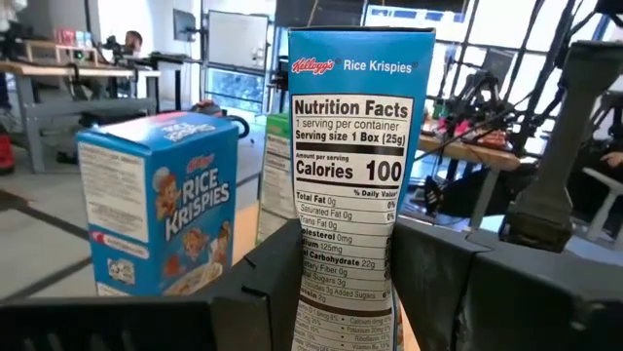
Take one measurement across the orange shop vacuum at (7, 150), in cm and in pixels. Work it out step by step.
Actual size ≈ 33.7 cm
Edge pixels: (7, 131), (7, 174)
Apparent size = 174 − 131 = 43 px
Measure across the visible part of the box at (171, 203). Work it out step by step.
Actual size ≈ 7.9 cm
Edge pixels: (86, 203), (234, 203)
Apparent size = 234 − 86 = 148 px
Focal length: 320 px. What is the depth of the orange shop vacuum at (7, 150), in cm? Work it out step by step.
Distance from the camera = focal length × actual size / apparent size = 320 × 33.7 / 43 = 250.8 cm
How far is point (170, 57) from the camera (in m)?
3.468
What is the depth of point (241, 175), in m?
3.091
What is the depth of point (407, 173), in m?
0.094
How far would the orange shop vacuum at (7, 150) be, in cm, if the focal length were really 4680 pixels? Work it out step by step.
Distance from the camera = focal length × actual size / apparent size = 4680 × 33.7 / 43 = 3667.8 cm
